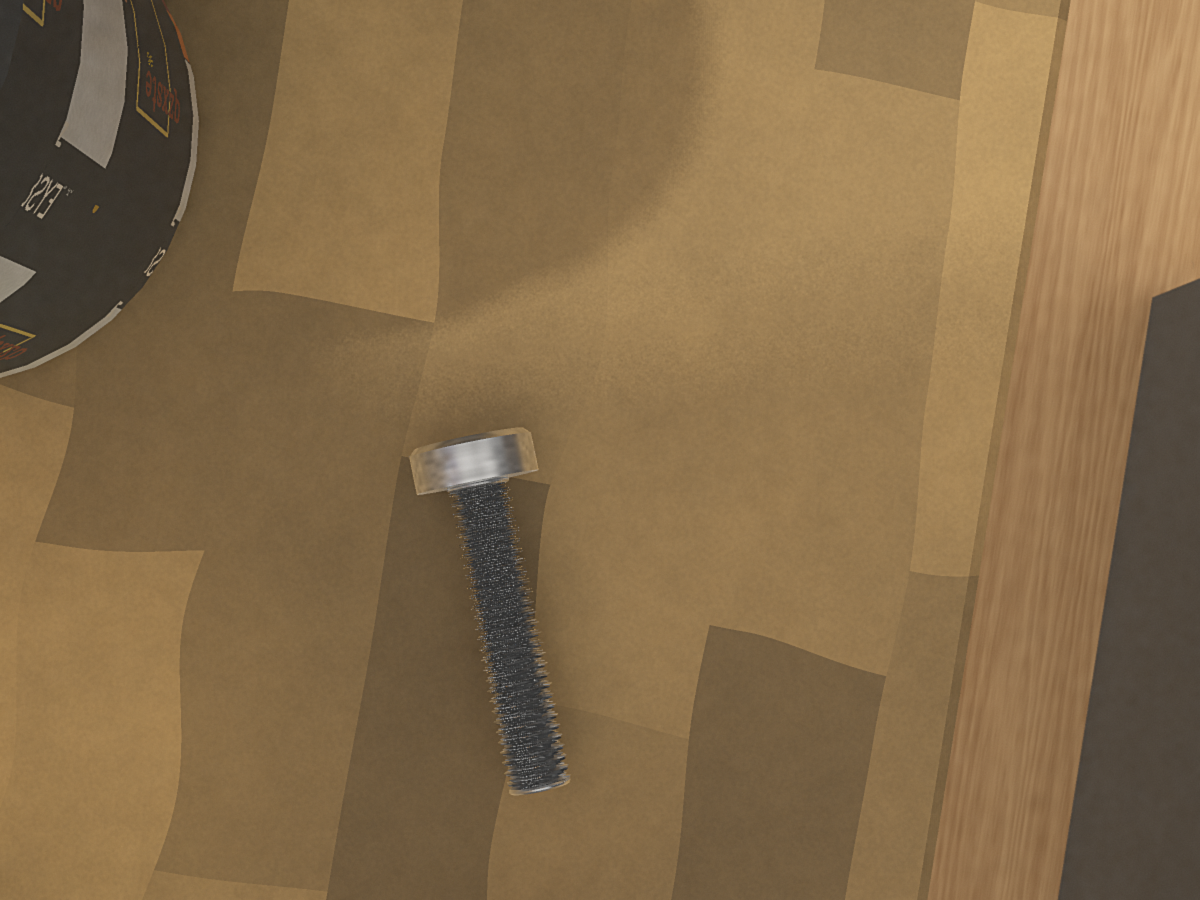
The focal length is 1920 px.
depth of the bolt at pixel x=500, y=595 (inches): 11.4
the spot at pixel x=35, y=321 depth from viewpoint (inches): 10.7
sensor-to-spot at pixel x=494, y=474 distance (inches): 11.2
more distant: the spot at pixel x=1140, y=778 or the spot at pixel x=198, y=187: spot at pixel x=1140, y=778
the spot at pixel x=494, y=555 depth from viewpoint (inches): 11.4
